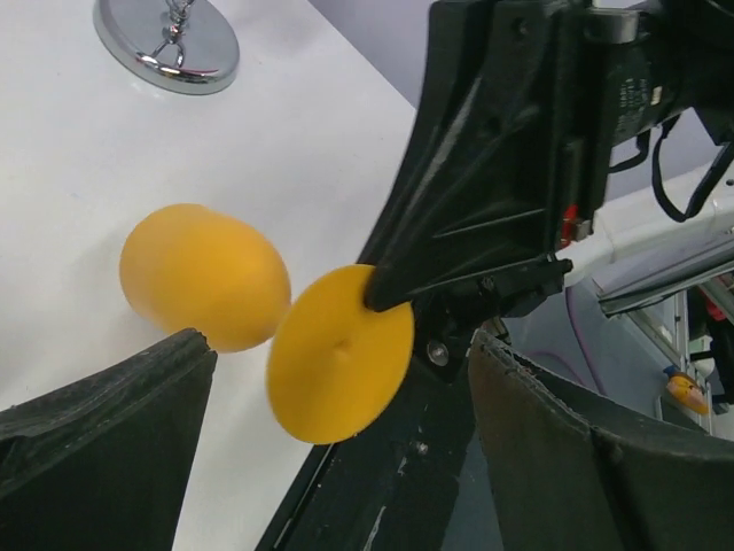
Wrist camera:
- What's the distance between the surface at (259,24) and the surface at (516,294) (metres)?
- My estimate is 0.462 metres.
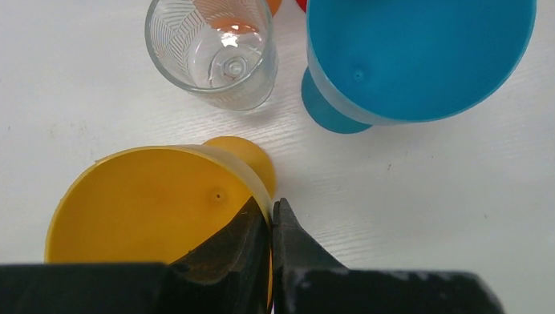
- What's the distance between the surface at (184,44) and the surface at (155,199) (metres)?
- My estimate is 0.118 metres.
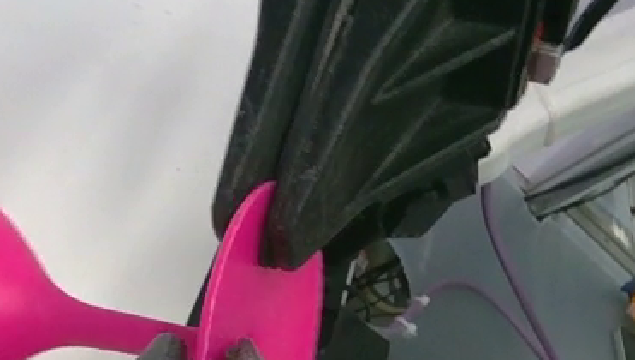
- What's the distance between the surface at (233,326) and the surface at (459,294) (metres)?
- My estimate is 0.556 metres.
